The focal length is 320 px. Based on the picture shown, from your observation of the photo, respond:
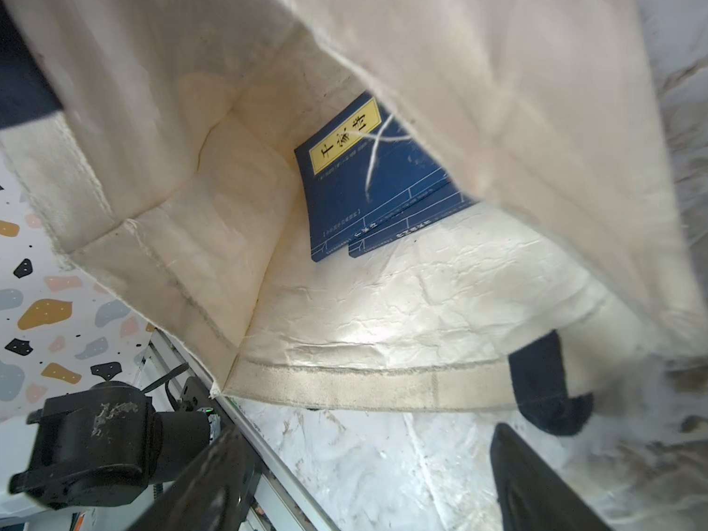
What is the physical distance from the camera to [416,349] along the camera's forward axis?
230mm

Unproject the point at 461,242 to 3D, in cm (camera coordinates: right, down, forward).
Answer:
(7.7, -1.6, 22.1)

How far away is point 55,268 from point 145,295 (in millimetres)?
465

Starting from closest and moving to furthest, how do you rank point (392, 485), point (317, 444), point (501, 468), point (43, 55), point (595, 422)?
1. point (501, 468)
2. point (43, 55)
3. point (595, 422)
4. point (392, 485)
5. point (317, 444)

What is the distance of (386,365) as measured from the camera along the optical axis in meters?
0.24

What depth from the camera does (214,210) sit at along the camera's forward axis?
236mm

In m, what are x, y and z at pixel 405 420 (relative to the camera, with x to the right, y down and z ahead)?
(0.038, 0.106, 0.230)

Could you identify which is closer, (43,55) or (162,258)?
(43,55)

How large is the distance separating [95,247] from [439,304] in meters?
0.20

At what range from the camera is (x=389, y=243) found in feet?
0.84

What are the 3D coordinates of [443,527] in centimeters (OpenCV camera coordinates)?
(5.6, 15.2, 19.5)

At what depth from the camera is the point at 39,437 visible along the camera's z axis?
0.847ft

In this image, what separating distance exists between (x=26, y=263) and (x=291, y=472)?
1.631 ft

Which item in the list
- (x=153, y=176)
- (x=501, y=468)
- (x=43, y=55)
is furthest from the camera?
(x=153, y=176)

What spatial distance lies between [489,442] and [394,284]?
0.380 feet

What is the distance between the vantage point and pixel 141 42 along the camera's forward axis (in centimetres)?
16.2

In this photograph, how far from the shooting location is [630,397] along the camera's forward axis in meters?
0.15

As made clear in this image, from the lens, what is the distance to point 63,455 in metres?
0.26

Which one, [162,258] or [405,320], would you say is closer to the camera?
[162,258]

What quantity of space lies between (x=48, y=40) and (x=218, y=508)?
174mm

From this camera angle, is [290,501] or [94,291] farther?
[94,291]

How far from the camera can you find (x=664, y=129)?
0.18m

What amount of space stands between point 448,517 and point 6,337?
0.64m
